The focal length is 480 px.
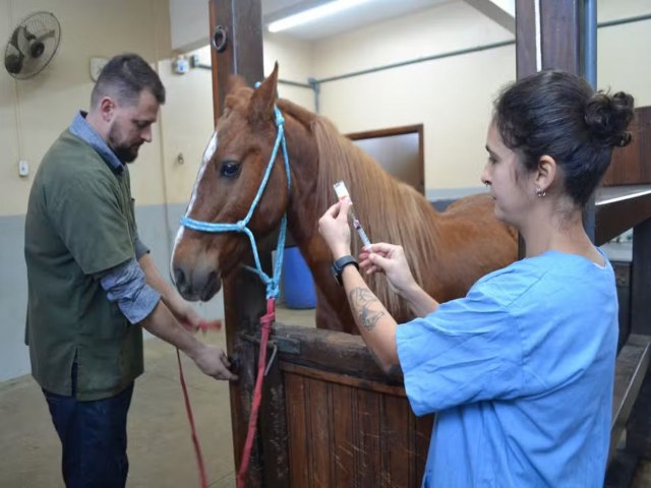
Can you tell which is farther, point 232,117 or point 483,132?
point 483,132

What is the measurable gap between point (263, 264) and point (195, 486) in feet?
5.09

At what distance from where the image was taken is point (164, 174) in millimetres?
4691

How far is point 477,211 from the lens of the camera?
2035 millimetres

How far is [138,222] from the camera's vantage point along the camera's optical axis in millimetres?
4508

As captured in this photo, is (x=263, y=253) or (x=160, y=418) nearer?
(x=263, y=253)

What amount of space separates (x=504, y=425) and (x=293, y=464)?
658 mm

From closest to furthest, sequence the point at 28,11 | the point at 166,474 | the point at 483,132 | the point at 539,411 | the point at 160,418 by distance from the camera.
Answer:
the point at 539,411
the point at 166,474
the point at 160,418
the point at 28,11
the point at 483,132

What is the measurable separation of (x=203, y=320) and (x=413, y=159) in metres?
4.62

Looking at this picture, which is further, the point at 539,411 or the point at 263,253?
the point at 263,253

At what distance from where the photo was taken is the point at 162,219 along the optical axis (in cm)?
468

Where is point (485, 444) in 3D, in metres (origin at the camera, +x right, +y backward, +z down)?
(0.24, -0.72, 0.30)

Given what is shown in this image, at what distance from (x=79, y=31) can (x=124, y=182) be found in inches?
131

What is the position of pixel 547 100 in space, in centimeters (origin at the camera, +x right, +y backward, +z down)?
(31, -67, -20)

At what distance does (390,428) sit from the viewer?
1005mm

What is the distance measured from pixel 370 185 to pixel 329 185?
13 centimetres

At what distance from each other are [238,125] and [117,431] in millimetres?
946

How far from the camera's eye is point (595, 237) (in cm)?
102

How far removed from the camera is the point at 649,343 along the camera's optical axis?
2.16 metres

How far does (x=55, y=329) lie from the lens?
51.6 inches

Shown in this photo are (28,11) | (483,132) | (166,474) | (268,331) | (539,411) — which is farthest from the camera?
(483,132)

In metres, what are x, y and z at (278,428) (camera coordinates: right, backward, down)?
(-0.12, -1.19, 0.45)

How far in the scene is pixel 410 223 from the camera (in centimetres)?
145
